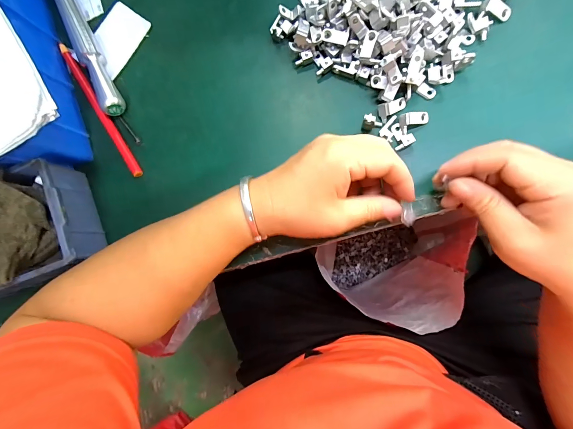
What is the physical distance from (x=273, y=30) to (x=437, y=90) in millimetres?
159

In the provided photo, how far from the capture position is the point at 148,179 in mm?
282

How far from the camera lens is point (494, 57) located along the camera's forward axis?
0.245 meters

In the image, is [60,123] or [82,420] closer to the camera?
[82,420]

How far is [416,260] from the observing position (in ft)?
1.796

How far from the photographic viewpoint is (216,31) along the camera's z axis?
0.277m

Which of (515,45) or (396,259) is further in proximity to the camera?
(396,259)

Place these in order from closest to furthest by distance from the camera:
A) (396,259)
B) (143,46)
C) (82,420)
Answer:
(82,420), (143,46), (396,259)

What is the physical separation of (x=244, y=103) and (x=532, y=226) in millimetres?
249

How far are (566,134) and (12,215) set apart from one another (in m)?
0.475

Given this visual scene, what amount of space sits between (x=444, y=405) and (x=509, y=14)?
32.6 centimetres

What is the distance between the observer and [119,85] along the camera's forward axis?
0.289 m

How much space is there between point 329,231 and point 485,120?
0.182 m

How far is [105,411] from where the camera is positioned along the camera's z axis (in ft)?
0.528

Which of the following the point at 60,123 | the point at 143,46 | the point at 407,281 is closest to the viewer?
the point at 60,123

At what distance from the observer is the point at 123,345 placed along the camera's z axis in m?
0.205

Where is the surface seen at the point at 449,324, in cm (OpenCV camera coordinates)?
(22.1, 14.9, 37.8)

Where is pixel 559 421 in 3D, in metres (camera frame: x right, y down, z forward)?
(0.232, 0.176, 0.237)

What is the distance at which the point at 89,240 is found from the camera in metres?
0.253

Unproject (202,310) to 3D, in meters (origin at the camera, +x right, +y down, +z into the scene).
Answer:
(-0.149, 0.169, 0.495)

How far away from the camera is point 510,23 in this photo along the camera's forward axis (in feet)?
0.800

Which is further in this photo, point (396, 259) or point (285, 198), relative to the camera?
point (396, 259)

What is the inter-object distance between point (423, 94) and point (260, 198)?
177 mm
